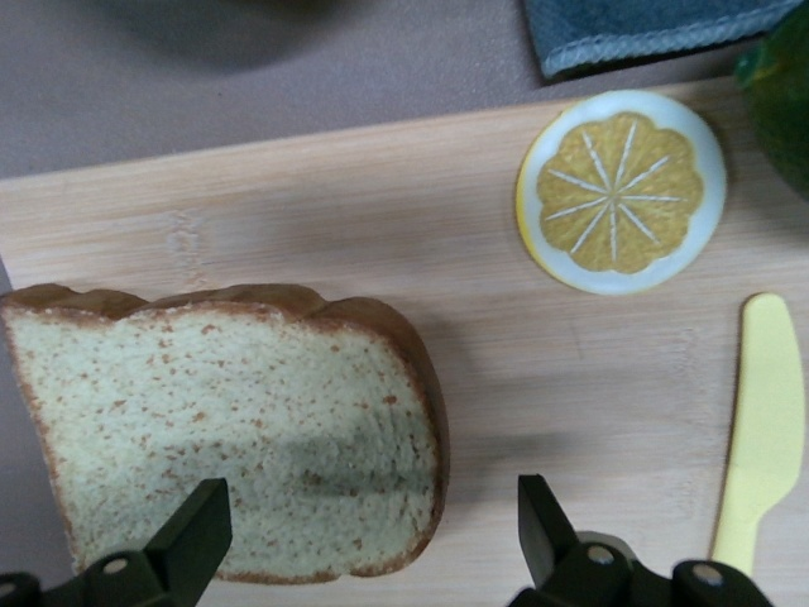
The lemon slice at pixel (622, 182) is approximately 2.3 in in width.
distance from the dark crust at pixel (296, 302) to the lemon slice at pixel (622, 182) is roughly 4.1 in
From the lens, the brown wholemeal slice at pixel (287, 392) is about 6.2 in away.
